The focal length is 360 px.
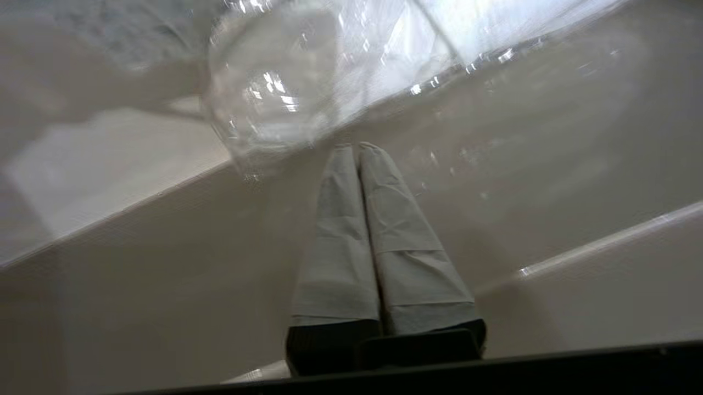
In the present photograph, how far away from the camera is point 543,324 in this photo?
8.31 inches

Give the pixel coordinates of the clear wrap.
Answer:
(274, 99)
